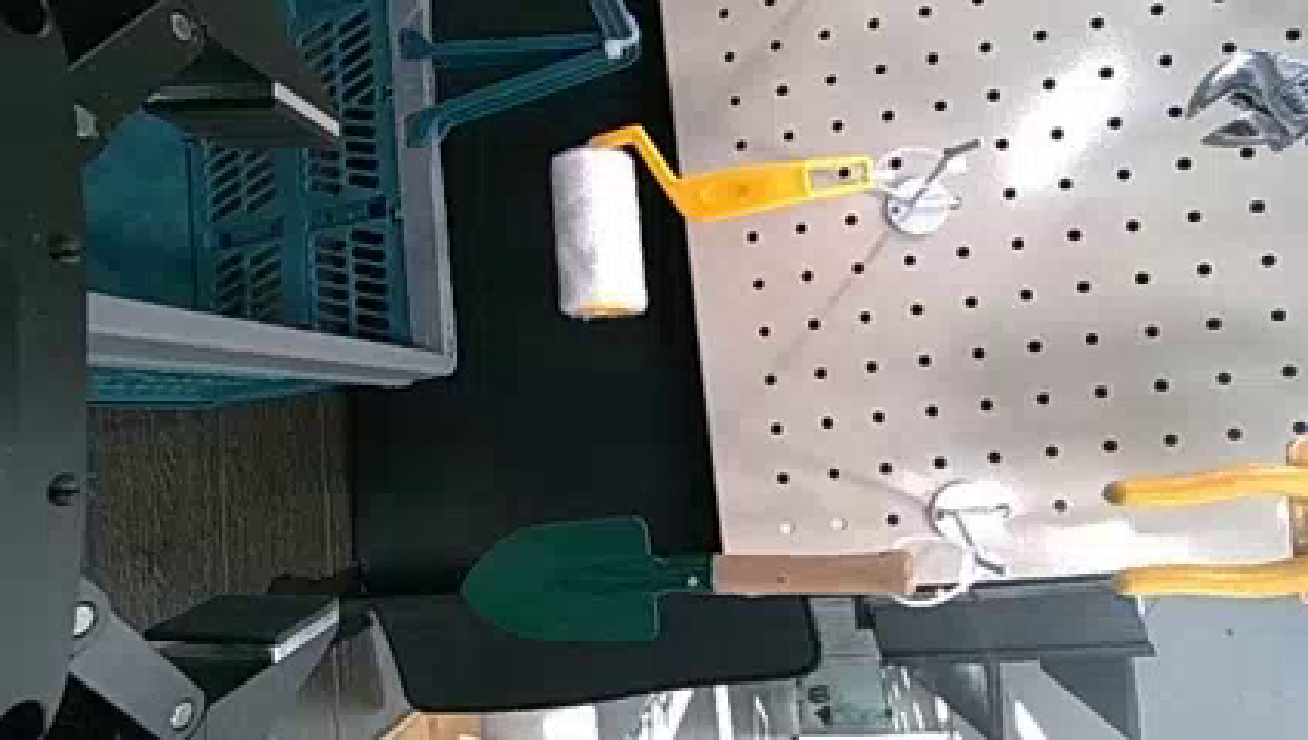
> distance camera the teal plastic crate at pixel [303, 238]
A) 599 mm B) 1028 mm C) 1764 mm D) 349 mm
D
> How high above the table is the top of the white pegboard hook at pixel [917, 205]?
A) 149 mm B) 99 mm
B
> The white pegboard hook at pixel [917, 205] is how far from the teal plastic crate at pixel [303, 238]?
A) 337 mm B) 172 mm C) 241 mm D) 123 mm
A
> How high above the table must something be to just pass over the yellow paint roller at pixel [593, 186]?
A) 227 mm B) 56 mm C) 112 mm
C
